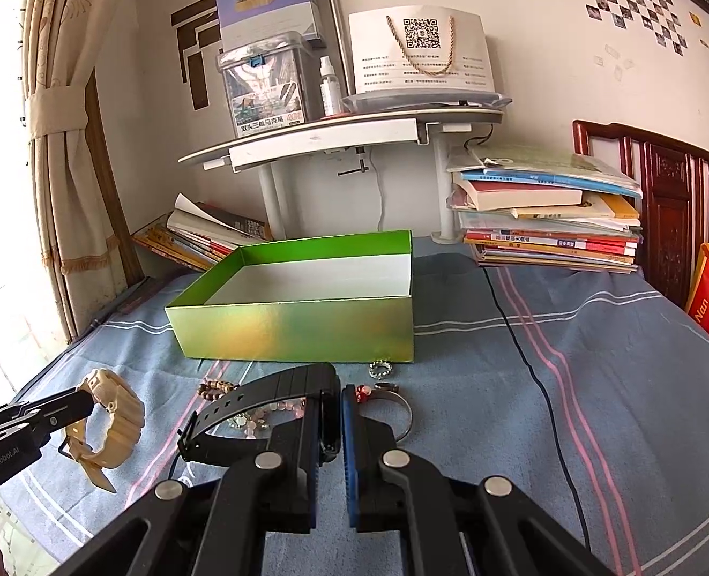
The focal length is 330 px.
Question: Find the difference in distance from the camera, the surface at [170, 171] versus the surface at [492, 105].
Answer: 12.5 inches

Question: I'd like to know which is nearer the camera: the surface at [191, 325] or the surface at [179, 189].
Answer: The surface at [191, 325]

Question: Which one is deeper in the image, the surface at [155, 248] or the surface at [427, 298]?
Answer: The surface at [155, 248]

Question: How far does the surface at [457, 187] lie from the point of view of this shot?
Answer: 21.2 inches

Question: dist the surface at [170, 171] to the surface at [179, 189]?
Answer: 2.1 inches

